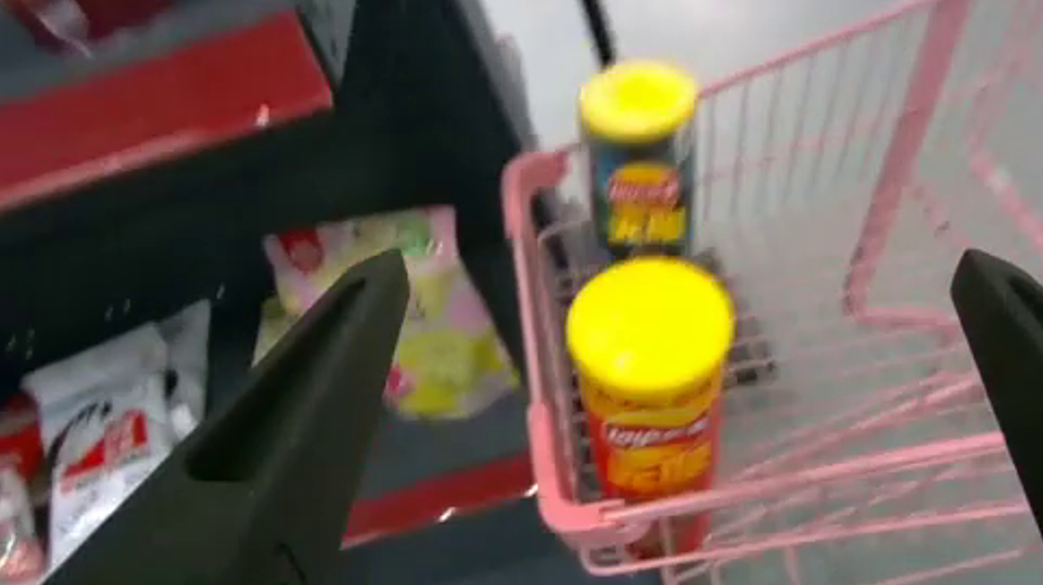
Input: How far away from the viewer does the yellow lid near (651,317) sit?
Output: It's roughly 29.1 centimeters from the lens.
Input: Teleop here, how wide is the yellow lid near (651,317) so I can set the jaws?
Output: It measures about 6.8 centimeters.
